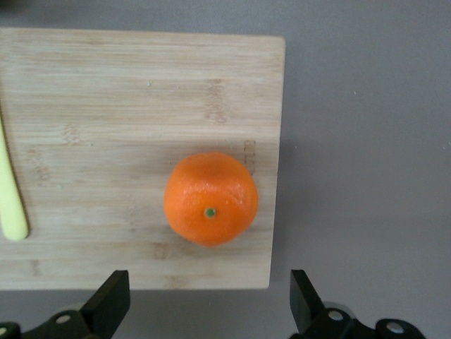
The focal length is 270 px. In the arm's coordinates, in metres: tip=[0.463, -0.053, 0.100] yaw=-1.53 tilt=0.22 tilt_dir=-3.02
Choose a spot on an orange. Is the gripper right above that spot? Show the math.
Orange: at (210, 204)
Spot straight below the gripper: (212, 239)
Error right in the picture ~ -0.001 m
Error up in the picture ~ 0.029 m
Picture right, in the arm's axes = (cos(yaw), sin(yaw)) = (cos(-1.53), sin(-1.53)) = (0.041, -0.999)
Picture up, in the arm's axes = (-sin(yaw), cos(yaw)) = (0.999, 0.041)
Move = error right * picture right + error up * picture up = -0.001 * (0.041, -0.999) + 0.029 * (0.999, 0.041) = (0.029, 0.002) m
Target = tip + move = (0.463, -0.053) + (0.029, 0.002) = (0.492, -0.051) m
Length of the move = sqrt(0.029**2 + 0.002**2) = 0.029 m
Lined up (within 0.02 m)? 0.029 >= 0.02, so no
